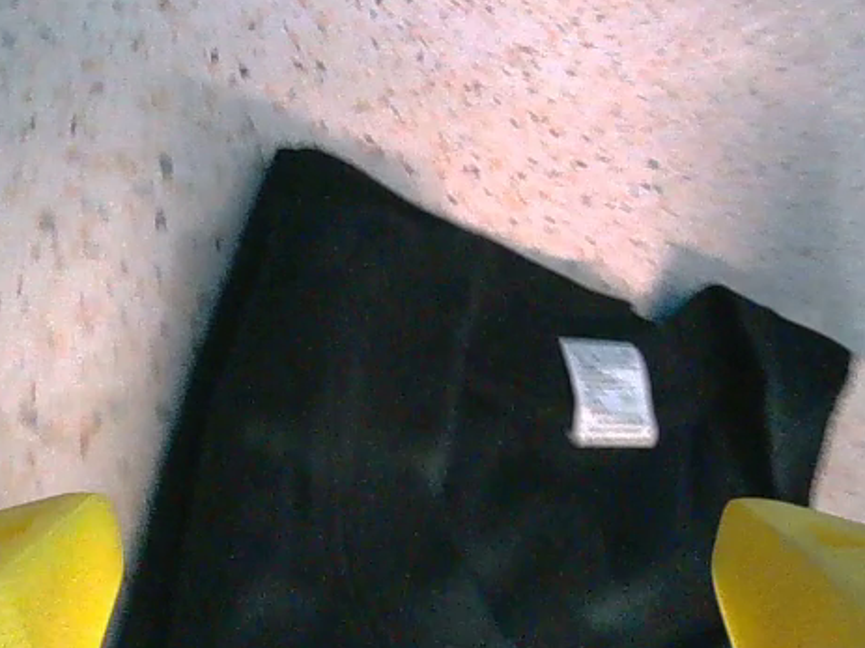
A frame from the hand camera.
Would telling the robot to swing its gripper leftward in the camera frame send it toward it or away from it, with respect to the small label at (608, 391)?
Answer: away from it
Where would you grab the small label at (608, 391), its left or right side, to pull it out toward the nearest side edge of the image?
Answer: right
